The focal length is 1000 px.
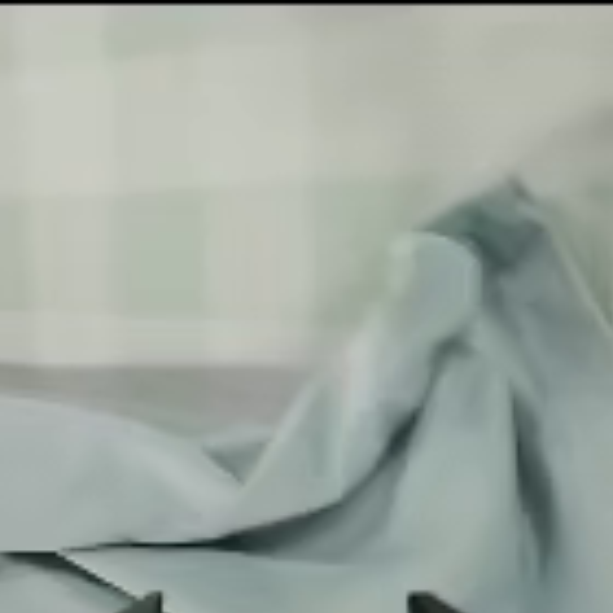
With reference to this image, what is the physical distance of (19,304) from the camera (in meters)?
0.369

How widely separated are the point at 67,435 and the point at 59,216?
78 millimetres

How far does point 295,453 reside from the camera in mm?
299

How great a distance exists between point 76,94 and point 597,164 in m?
0.180

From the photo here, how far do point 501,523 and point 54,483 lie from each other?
0.573 ft

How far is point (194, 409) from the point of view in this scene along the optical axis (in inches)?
12.74

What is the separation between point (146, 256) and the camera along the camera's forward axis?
33.2 cm

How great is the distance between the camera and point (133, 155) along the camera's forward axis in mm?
333

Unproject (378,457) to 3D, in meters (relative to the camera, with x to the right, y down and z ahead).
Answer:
(0.021, 0.044, 0.290)

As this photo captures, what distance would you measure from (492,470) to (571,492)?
0.022 m

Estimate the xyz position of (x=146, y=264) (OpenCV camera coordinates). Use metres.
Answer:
(-0.053, -0.014, 0.332)

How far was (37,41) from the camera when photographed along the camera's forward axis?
35.5 centimetres

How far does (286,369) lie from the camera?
30.3 centimetres

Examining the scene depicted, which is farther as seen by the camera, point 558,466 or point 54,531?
point 54,531

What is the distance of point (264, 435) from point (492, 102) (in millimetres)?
118

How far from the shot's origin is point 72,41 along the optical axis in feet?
1.132

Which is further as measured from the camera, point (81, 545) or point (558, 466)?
point (81, 545)

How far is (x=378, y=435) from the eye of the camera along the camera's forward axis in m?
0.286

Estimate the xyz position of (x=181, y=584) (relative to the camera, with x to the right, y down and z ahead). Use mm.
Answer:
(-40, 90, 317)

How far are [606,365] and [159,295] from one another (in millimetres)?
147
